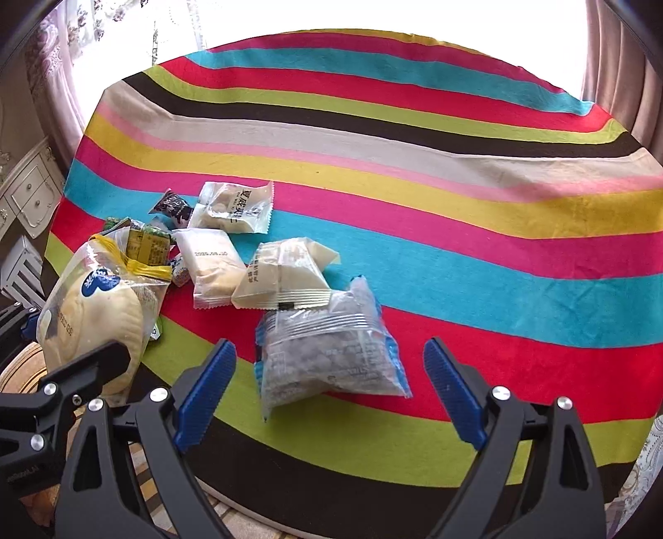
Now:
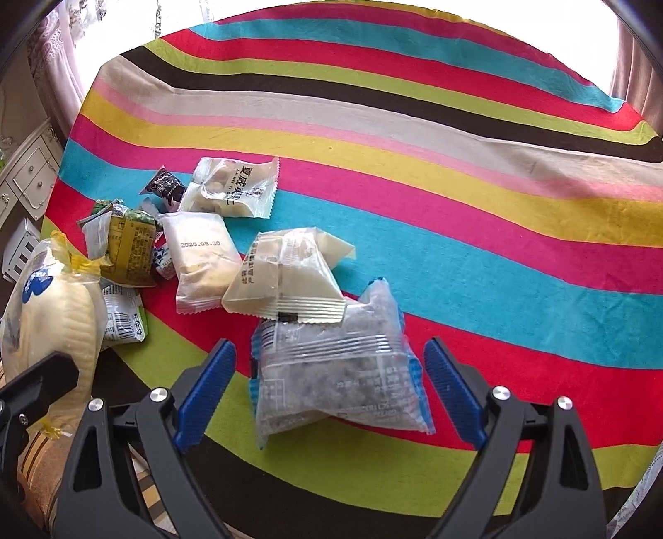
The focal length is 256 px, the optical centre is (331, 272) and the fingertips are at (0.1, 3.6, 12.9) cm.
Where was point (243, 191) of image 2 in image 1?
[244, 211]
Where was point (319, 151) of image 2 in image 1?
[307, 175]
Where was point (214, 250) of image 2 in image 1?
[223, 259]
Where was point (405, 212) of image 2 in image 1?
[383, 224]
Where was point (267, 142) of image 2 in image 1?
[262, 168]
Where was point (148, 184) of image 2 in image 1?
[157, 204]
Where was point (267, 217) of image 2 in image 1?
[265, 232]
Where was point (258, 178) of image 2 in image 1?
[256, 199]
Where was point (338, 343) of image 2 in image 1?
[326, 320]
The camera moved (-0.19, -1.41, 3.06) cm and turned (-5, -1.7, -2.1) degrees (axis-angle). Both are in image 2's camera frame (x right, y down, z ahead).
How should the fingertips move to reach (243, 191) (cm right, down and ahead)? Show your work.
Same point in image 1: (244, 211)
Lens distortion: small
Without the rotation = (244, 211) rotated by (5, 1.7, 2.1) degrees = (253, 184)
Disparity in x = 253 − 243 = 10 px
Pixels from centre = 253 − 331 = -78 px
Depth = (focal length × move right − pixels from centre × move ahead) ÷ disparity = (256 × (-0.19) − (-78) × 3.06) ÷ 10 = (-48.64 − (-238.68)) ÷ 10 = 190.04 ÷ 10 = 19.0 cm
Right of the camera ≈ -7.1 cm
Down from the camera ≈ -6.5 cm
From the fingertips = (right, down, depth) − fingertips = (-7.1, -6.5, 19.0) − (0.1, 3.6, 12.9) = (-7.2, -10.1, 6.1) cm
Would the fingertips close on that exact spot? no
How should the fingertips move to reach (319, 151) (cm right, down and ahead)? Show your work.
Same point in image 1: (307, 175)
Lens distortion: small
Without the rotation = (307, 175) rotated by (5, 1.7, 2.1) degrees = (318, 148)
Disparity in y = 148 − 151 = -3 px, too small to triangulate
Depth by eye ≈ 22.5 cm
Right of the camera ≈ -1.1 cm
Down from the camera ≈ -11.6 cm
From the fingertips = (right, down, depth) − fingertips = (-1.1, -11.6, 22.5) − (0.1, 3.6, 12.9) = (-1.2, -15.2, 9.6) cm
Would the fingertips close on that exact spot? no
